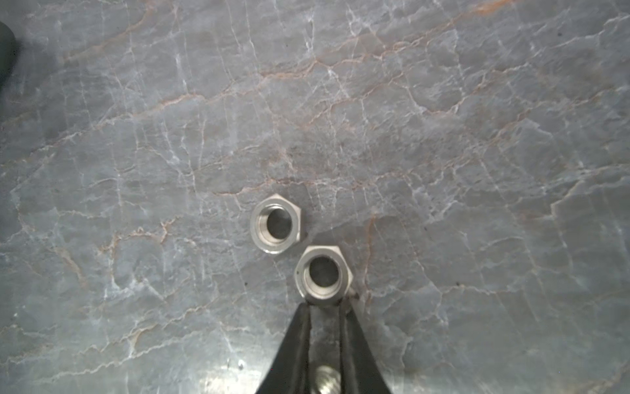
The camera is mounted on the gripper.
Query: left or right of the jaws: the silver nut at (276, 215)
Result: Left
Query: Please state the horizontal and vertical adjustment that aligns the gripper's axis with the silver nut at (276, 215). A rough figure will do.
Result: 2 cm left, then 3 cm up
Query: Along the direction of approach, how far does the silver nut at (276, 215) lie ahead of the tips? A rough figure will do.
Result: 3 cm
